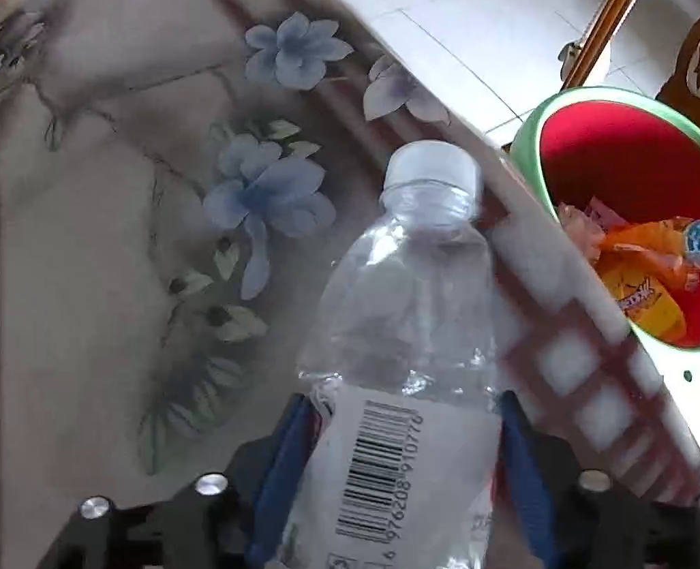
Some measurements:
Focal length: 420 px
[request] At which pixel can you see a bottle, and how far away, in centimeters?
[reply] [401, 414], 10.5 centimetres
